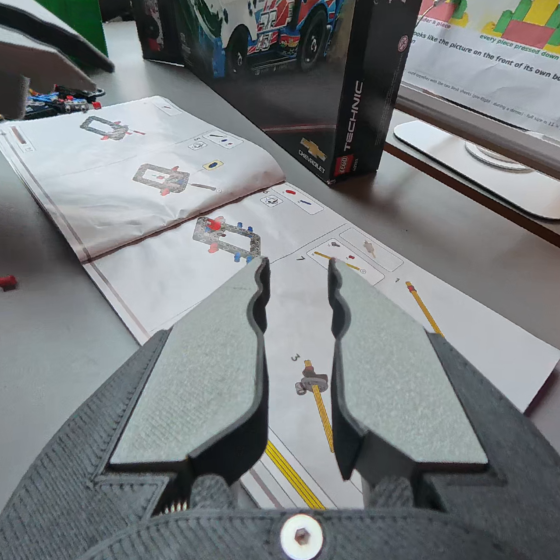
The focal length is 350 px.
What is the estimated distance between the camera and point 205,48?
19.45 inches

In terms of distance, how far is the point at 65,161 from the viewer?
0.360 m

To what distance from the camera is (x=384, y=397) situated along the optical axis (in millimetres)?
73

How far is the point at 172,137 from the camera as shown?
0.403 metres

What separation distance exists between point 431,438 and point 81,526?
61 millimetres

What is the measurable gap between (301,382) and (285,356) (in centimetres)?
1.9

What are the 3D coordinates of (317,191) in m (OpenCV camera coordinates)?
(0.037, -0.084, 0.346)

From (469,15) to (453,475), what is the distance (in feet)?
1.290

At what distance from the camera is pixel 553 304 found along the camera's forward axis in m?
0.253

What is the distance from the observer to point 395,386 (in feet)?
0.250

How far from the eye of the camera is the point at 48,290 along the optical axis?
24.8 centimetres

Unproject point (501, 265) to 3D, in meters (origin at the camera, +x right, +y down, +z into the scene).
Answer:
(0.183, -0.010, 0.281)

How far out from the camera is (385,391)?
0.246 feet

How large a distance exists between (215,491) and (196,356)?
0.035 meters

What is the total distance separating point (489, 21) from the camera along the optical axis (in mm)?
304

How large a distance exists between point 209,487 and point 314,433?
0.133 metres

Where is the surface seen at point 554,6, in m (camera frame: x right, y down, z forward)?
(0.216, -0.213, 0.274)
